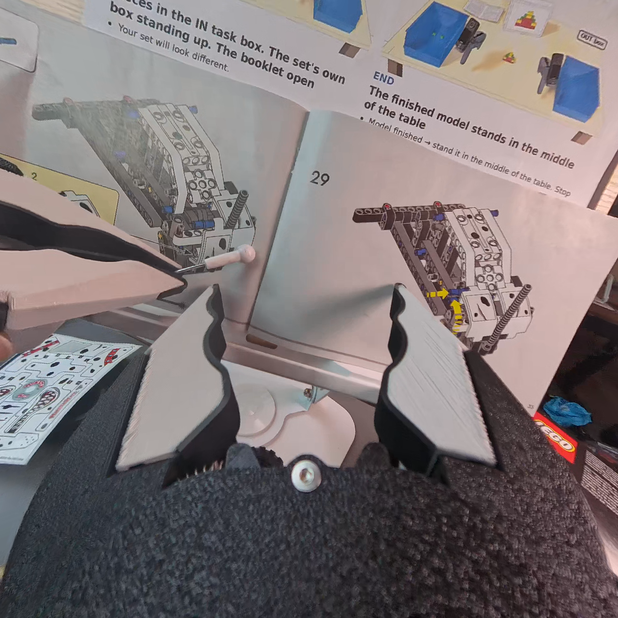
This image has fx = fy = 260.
Prompt: camera to the surface at [64, 262] distance pls
Answer in millimetres.
Response: approximately 92 millimeters

Prompt: Is the surface at [521, 363] farther from the camera than the surface at [481, 62]? Yes or no?
Response: yes

Prompt: Tell me which of the surface at [114, 345] and the surface at [273, 276] is more distant from the lens.
Response: the surface at [114, 345]

Prompt: depth of the surface at [309, 226]
Answer in millimetres.
Response: approximately 140 millimeters

Prompt: What's the depth of the surface at [220, 71] in this frame, in millimetres?
Response: approximately 133 millimeters

Prompt: Distance between the surface at [273, 276] and the surface at [521, 363] please
Answer in millimetres.
Response: approximately 161 millimeters

